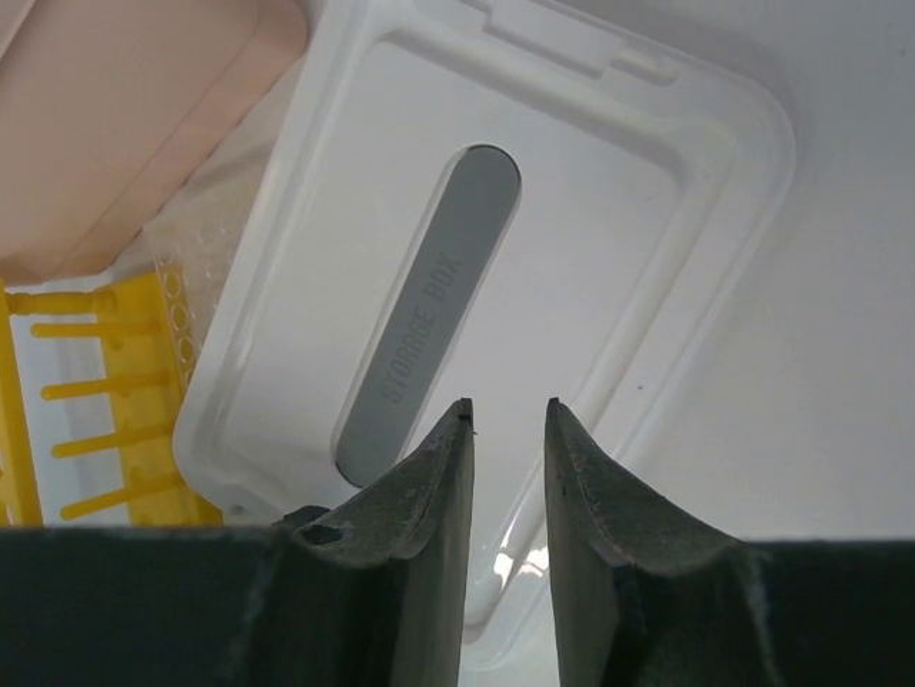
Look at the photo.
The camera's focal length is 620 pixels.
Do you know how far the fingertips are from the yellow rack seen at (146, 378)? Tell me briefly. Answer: 12.8 inches from the fingertips.
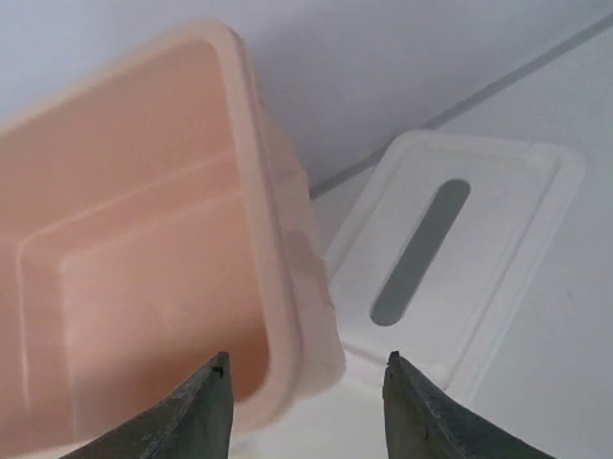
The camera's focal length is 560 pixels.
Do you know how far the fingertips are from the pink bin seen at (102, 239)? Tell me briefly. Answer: 14.2 inches from the fingertips.
